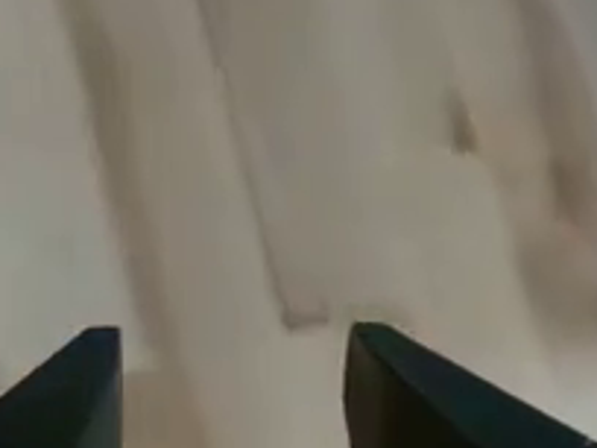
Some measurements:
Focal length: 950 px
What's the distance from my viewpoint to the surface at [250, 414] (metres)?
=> About 0.276 metres.
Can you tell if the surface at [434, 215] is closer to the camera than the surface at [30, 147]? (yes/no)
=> No.
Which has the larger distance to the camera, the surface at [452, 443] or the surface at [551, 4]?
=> The surface at [551, 4].
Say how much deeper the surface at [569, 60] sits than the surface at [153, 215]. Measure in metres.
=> About 0.083 metres.
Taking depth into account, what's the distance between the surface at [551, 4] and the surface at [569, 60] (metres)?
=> About 0.022 metres.
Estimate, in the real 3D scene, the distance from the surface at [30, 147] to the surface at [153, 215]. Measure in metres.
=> About 0.040 metres.
